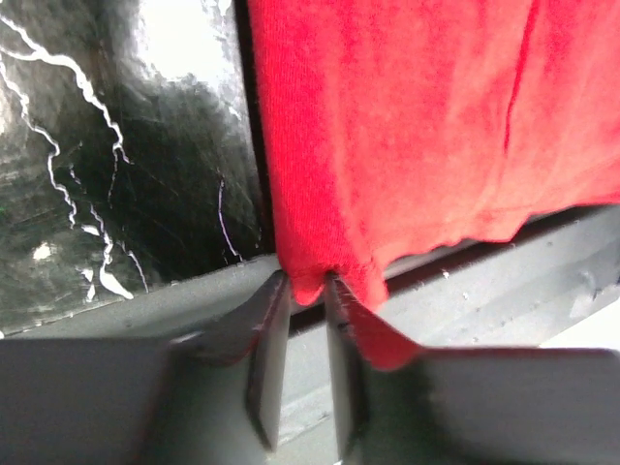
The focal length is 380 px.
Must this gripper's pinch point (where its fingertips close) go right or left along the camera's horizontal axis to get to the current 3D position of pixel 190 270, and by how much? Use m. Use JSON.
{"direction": "left", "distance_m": 0.037}

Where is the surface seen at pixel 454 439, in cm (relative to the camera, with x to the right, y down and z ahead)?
(1.2, 1.7, 3.1)

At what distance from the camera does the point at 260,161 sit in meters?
0.115

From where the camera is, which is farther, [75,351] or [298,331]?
[298,331]

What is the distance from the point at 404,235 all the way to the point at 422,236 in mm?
13

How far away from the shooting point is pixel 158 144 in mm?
99

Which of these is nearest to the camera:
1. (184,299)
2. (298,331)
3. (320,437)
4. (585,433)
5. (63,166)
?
(585,433)

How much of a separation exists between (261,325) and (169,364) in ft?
0.189

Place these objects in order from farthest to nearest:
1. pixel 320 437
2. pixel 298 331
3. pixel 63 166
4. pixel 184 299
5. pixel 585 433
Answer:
pixel 320 437
pixel 298 331
pixel 184 299
pixel 63 166
pixel 585 433

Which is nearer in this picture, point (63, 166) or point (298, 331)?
point (63, 166)

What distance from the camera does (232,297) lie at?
0.439ft

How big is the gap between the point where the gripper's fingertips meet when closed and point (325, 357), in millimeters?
45

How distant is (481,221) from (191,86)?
14.1 centimetres

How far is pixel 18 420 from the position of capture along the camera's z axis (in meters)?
0.030

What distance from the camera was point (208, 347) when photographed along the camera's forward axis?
7.4cm

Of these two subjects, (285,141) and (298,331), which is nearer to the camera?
(285,141)

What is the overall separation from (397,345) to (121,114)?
0.275ft

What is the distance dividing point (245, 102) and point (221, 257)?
5.0cm

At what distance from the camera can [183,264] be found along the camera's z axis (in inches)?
4.68

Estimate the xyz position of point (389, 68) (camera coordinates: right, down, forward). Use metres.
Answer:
(0.024, -0.051, 0.114)

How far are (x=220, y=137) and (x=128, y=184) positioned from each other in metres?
0.028

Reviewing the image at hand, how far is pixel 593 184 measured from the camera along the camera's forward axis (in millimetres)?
206

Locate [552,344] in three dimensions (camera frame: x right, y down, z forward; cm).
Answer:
(19.6, 8.8, 30.4)

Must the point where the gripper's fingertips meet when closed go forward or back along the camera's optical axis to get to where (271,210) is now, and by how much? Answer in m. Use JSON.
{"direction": "back", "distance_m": 0.024}

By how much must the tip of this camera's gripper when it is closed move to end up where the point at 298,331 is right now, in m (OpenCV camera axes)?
(-0.003, 0.021, 0.009)

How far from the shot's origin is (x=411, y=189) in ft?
0.460

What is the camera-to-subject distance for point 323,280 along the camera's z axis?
139 mm
